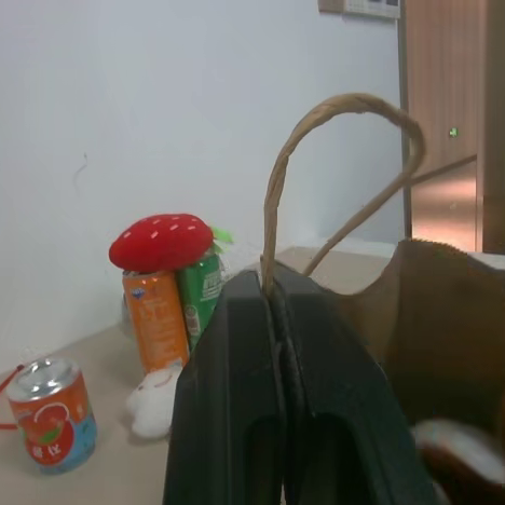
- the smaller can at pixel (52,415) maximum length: 10.6 cm
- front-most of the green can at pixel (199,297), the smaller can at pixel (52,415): the smaller can
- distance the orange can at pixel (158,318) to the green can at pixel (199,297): 5.5 cm
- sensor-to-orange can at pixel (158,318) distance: 47.1 cm
